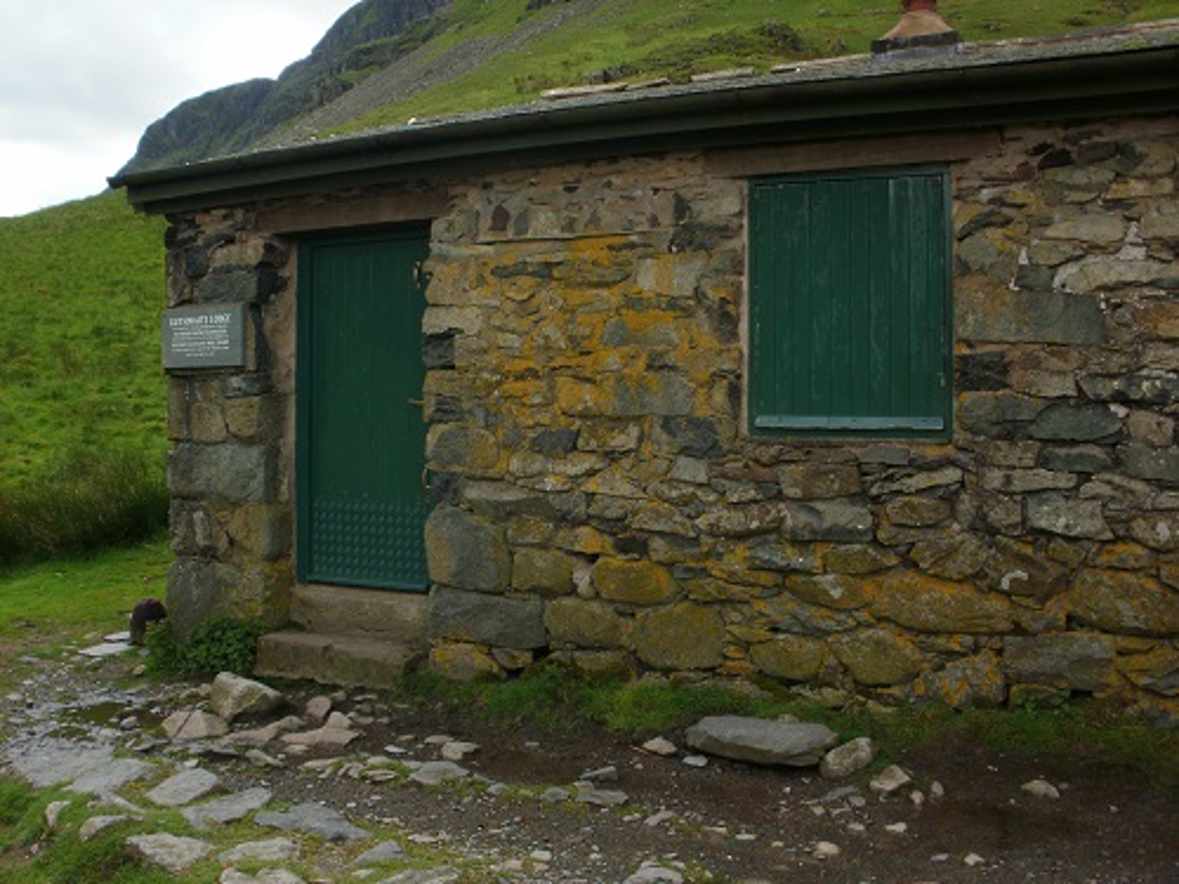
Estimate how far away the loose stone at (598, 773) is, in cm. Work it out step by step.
Edges: (578, 778), (618, 773)
True size ≈ 19.0 cm
Apparent size = √((618 − 578)² + (778 − 773)²) = 40 px
Focal length ≈ 1160 px
Distance from the camera = focal length × true size / apparent size = 1160 × 19.0 / 40 = 551.0 cm
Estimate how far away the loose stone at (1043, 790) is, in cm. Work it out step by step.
Edges: (1021, 785), (1060, 795)
True size ≈ 17.4 cm
Apparent size = √((1060 − 1021)² + (795 − 785)²) = 40 px
Distance from the camera = focal length × true size / apparent size = 1160 × 17.4 / 40 = 504.6 cm
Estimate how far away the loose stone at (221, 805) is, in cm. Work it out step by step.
Edges: (186, 820), (272, 794)
True size ≈ 38.8 cm
Apparent size = √((272 − 186)² + (820 − 794)²) = 90 px
Distance from the camera = focal length × true size / apparent size = 1160 × 38.8 / 90 = 500.1 cm
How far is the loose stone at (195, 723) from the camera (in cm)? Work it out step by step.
Edges: (163, 729), (224, 721)
True size ≈ 33.8 cm
Apparent size = √((224 − 163)² + (729 − 721)²) = 62 px
Distance from the camera = focal length × true size / apparent size = 1160 × 33.8 / 62 = 632.4 cm
